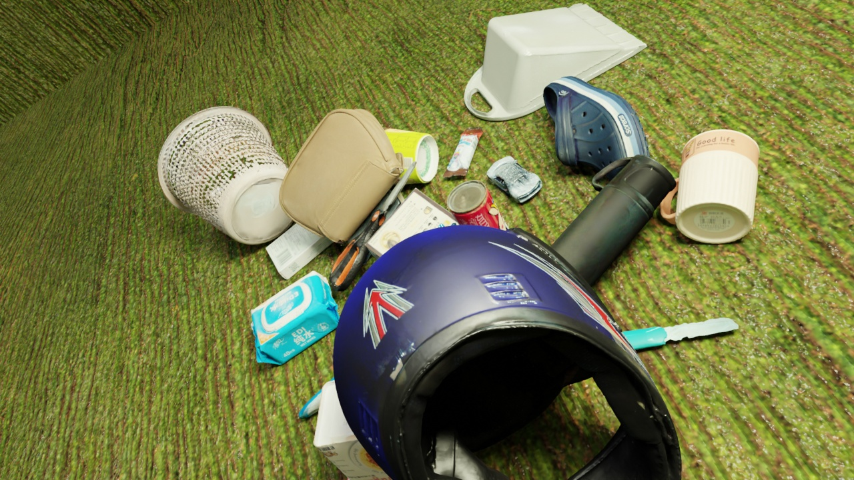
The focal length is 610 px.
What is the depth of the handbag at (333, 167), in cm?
94.9
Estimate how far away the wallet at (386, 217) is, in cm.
97.2
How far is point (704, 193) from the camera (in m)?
0.67
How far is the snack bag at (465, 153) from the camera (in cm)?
100.1
